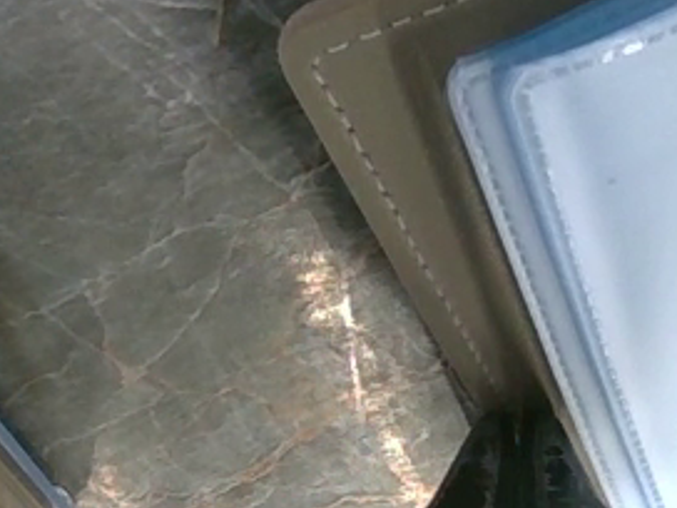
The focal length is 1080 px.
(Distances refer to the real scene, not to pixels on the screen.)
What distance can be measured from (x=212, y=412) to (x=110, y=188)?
0.038 metres

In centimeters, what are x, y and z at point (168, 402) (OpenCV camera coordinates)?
(-2.1, 1.9, 14.2)

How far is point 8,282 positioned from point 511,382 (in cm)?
5.8

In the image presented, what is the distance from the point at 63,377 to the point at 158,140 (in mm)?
38

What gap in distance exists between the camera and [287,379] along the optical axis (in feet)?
0.461

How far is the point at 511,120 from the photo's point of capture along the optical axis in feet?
0.307

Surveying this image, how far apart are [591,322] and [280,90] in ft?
0.130

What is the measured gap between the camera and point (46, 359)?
0.446ft

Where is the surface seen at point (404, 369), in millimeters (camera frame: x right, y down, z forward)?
(9, 15, 140)

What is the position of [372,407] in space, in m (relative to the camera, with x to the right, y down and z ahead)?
(0.005, 0.021, 0.145)

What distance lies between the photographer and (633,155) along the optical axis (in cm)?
9.8

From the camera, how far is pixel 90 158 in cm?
11.7

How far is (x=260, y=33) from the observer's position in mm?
107

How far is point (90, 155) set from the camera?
0.382 ft

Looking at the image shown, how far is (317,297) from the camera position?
13.1cm

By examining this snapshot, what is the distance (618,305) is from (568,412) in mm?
19

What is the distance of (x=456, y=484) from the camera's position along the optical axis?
0.114 m
